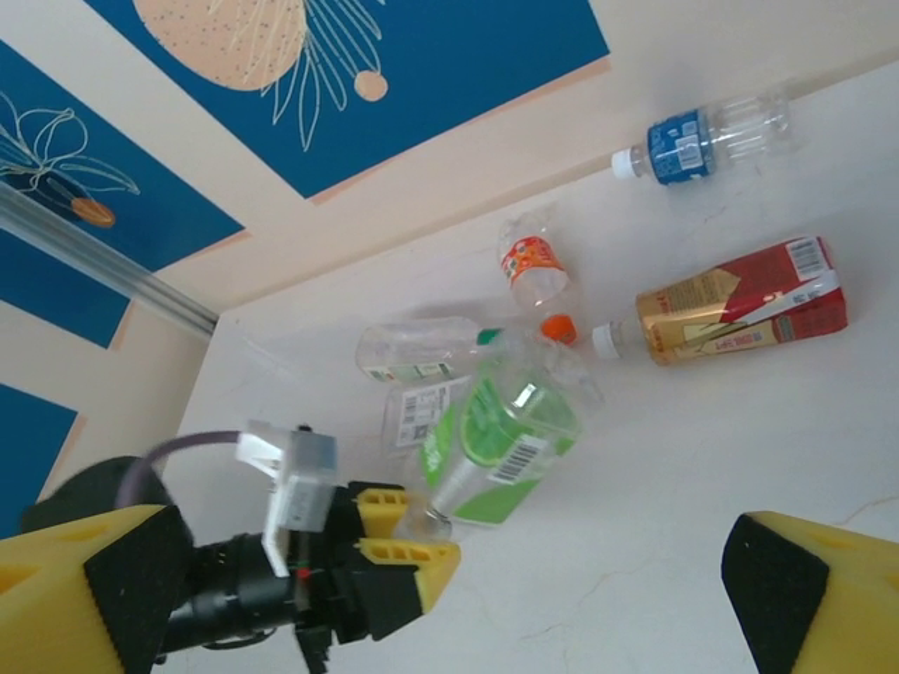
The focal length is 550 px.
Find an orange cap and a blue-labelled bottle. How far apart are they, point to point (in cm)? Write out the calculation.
Orange cap: pixel (556, 323), depth ≈ 51.8 cm
Blue-labelled bottle: pixel (707, 139), depth ≈ 50.9 cm
Difference in the image plane ≈ 22.0 cm
Depth difference = 51.8 - 50.9 = 0.9 cm
Total distance = √(difference in the image plane² + depth difference²) = √(22.0² + 0.9²) = 22.0 cm
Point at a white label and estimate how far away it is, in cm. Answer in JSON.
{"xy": [531, 455], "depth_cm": 27.8}
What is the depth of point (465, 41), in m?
0.529
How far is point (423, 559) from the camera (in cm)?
32.6
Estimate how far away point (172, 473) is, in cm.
83.3
